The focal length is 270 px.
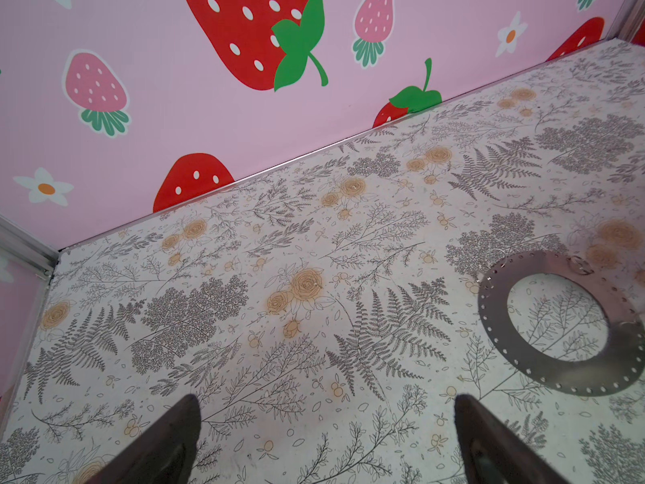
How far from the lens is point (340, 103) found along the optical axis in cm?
49.2

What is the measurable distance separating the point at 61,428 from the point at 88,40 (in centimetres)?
42.2

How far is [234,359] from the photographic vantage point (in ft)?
0.994

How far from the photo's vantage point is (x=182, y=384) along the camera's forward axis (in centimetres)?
29.8

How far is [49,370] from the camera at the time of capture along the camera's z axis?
1.119 feet

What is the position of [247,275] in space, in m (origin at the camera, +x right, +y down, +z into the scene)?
(-0.101, 0.044, 0.368)

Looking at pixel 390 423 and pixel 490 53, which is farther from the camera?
pixel 490 53

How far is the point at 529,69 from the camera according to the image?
56.2 cm

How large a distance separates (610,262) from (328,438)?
1.132 feet

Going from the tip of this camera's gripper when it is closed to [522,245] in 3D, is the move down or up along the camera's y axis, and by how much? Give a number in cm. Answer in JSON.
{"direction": "up", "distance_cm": 5.0}

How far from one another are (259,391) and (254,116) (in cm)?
38.9

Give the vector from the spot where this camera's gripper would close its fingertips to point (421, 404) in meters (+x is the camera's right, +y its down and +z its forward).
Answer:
(0.091, 0.086, 0.151)

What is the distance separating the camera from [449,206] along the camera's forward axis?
37.2cm

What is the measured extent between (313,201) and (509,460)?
386mm

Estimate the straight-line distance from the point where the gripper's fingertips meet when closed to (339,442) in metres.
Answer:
0.187

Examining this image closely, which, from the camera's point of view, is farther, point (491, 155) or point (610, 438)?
point (491, 155)

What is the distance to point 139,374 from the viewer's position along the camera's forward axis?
31.5 cm

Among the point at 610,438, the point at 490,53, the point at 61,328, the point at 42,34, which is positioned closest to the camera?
the point at 610,438

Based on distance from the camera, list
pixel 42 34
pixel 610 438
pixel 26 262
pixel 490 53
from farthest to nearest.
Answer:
pixel 490 53, pixel 26 262, pixel 42 34, pixel 610 438

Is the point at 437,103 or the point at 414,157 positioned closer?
the point at 414,157

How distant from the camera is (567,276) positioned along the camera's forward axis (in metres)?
0.285

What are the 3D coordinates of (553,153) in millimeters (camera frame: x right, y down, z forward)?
(339, -121, 392)

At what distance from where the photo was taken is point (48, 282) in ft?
1.490

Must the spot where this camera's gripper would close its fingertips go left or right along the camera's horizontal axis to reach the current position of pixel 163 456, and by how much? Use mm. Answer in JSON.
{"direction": "left", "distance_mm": 44}

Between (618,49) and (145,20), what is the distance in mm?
798

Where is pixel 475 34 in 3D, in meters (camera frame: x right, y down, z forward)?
(0.271, -0.343, 0.488)

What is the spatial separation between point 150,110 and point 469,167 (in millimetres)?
480
